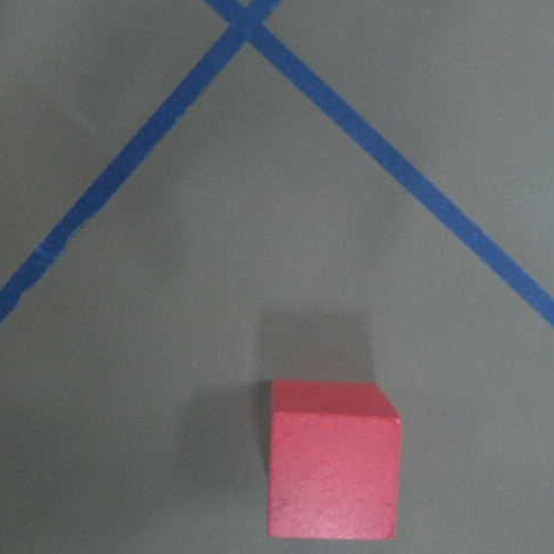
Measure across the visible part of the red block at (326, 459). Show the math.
Physical size ≈ 4.9 cm
Opposite edges: (270, 458), (398, 462)
Size in the image = √((398 - 270)² + (462 - 458)²) = 128 px
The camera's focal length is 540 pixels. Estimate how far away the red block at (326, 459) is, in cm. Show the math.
Depth = focal length · physical size / size in the image = 540 · 4.9 / 128 = 20.7 cm
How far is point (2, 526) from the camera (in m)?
0.248
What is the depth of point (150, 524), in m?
0.253
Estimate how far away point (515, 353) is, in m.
0.260
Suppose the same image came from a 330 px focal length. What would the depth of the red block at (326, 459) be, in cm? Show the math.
Depth = focal length · physical size / size in the image = 330 · 4.9 / 128 = 12.6 cm
